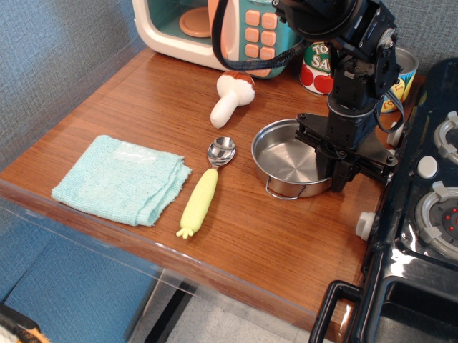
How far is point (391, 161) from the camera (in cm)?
37.8
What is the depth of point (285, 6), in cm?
25.0
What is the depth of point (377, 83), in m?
0.330
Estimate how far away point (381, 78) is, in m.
0.331
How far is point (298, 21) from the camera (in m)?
0.259
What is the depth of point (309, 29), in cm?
25.5
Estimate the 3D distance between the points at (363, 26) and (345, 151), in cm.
15.0
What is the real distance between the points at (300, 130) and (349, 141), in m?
0.066
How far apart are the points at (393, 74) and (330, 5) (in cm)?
13.1
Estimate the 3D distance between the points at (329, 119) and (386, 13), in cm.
11.1
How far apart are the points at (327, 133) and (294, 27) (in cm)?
15.0
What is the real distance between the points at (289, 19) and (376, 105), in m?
0.146
